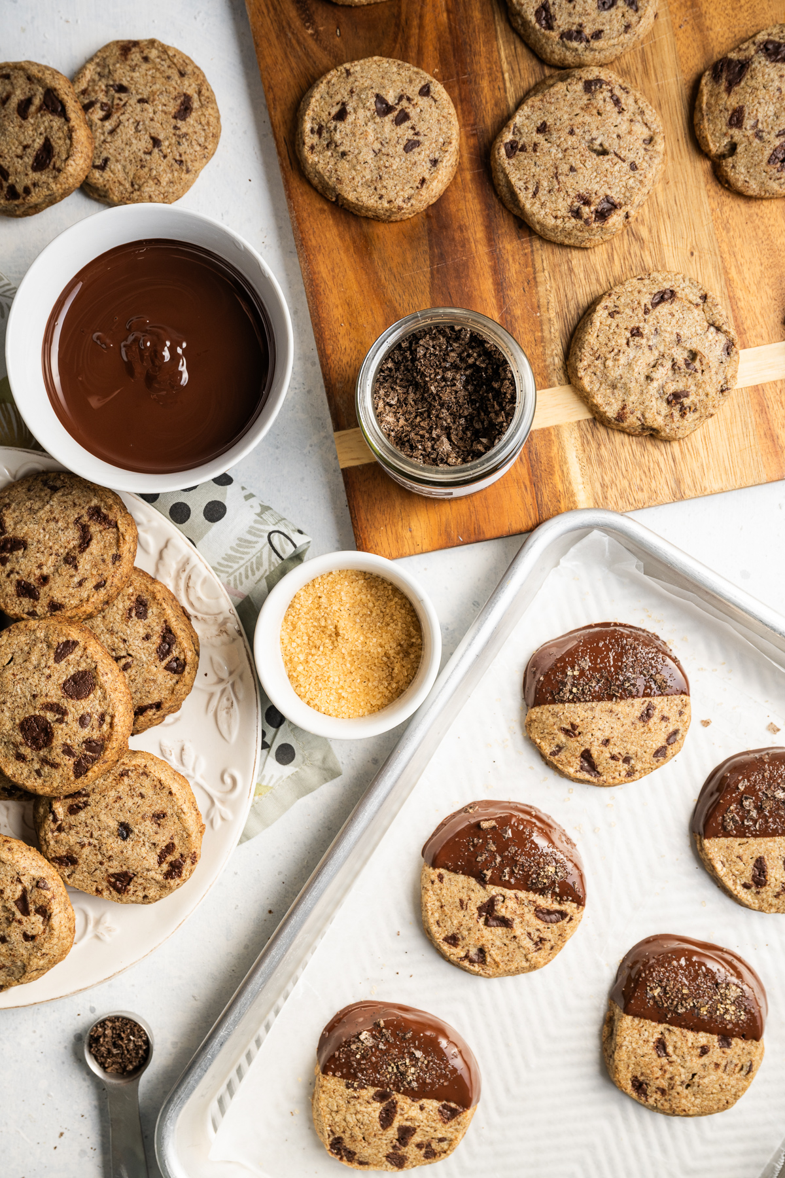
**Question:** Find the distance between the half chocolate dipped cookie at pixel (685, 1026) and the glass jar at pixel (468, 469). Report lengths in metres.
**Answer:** Approx. 0.231 m

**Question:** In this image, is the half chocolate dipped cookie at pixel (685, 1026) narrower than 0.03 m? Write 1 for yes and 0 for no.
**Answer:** 0

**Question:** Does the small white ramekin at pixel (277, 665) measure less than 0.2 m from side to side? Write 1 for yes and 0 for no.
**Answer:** 1

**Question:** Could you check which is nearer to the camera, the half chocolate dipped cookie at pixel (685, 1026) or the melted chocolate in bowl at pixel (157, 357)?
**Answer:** The melted chocolate in bowl

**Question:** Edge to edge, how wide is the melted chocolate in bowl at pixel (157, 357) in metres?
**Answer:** Approx. 0.078 m

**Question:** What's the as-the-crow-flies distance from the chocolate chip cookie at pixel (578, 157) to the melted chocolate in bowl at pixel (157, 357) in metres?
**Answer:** Approx. 0.176 m

